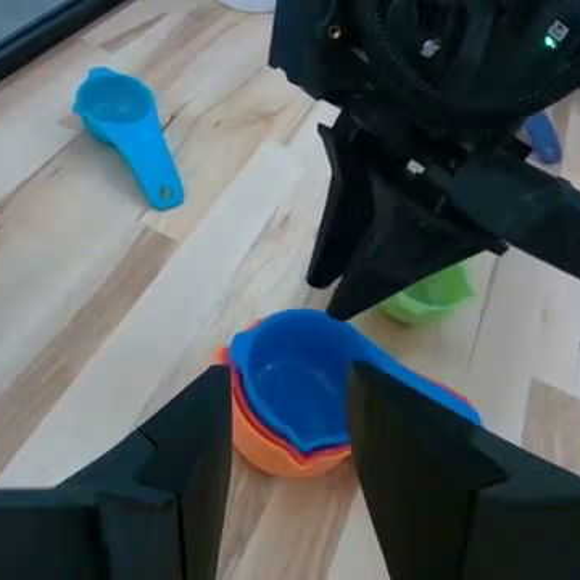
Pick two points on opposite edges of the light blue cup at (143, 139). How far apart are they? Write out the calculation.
Physical size ≈ 12.1 cm
Edge pixels: (88, 75), (181, 183)
Size in pixels = √((181 − 88)² + (183 − 75)²) = 143 px
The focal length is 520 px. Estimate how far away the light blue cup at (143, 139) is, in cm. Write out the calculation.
Distance = focal length × physical size ÷ size in pixels = 520 × 12.1 ÷ 143 = 44.0 cm
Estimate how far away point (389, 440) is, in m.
0.08
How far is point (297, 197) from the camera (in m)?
0.45
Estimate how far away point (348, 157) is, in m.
0.26
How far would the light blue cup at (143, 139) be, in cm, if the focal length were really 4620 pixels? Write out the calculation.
Distance = focal length × physical size ÷ size in pixels = 4620 × 12.1 ÷ 143 = 390.9 cm
